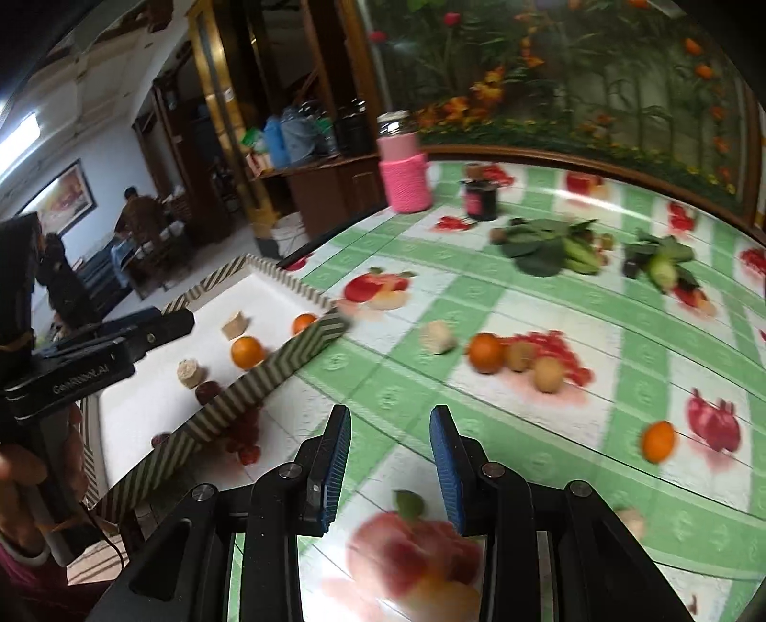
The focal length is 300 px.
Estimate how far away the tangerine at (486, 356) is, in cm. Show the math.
Real size ~ 3.1 cm
Endpoints: (486, 332), (486, 373)
Apparent size = 373 - 332 = 41 px
Depth = focal length * real size / apparent size = 300 * 3.1 / 41 = 22.7 cm
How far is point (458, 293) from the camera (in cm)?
30.7
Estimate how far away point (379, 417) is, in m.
0.219
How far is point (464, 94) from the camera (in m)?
0.894
